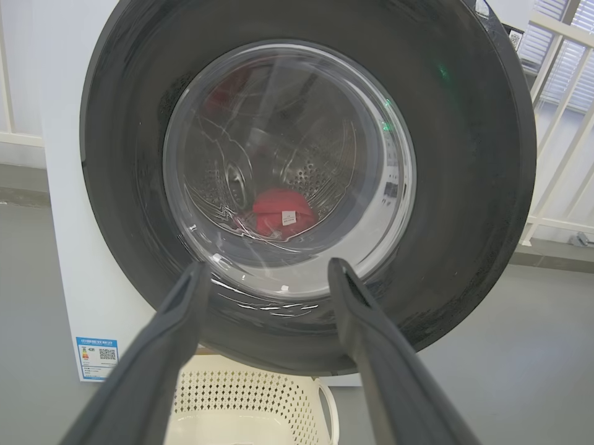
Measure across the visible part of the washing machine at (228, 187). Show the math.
Physical span ~ 50.4 cm
Edges: (50, 190), (533, 182)
Span in pixels = sqrt((533 - 50)**2 + (190 - 182)**2) = 483 px
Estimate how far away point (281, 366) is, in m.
0.359
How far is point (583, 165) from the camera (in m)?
1.168
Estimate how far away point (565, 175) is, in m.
1.167
